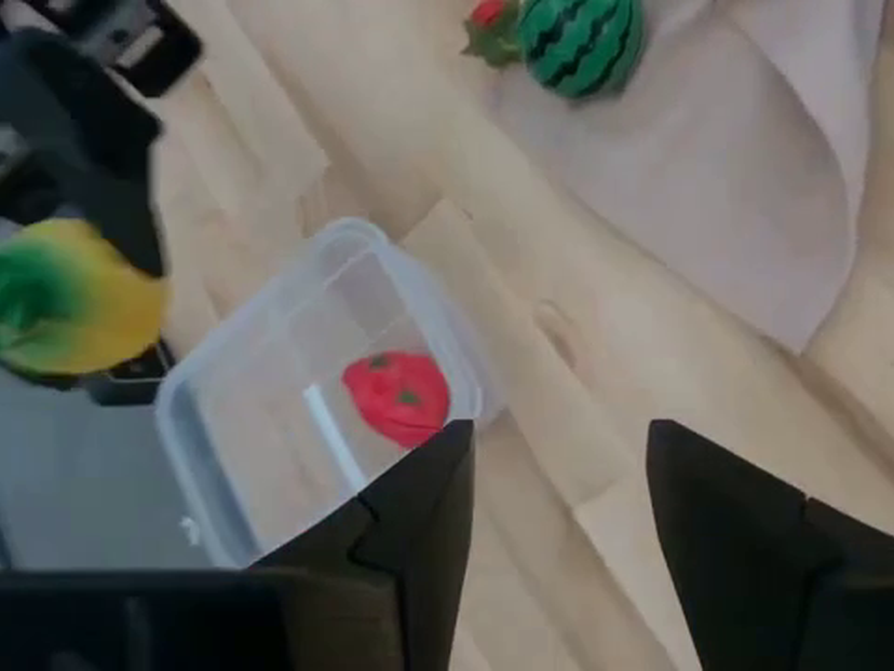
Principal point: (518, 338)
[request] The camera defines the axes x right, y up, z backward. What's the position of the striped green watermelon relative to it in cm?
[reply] 3.1, 13.9, -27.5
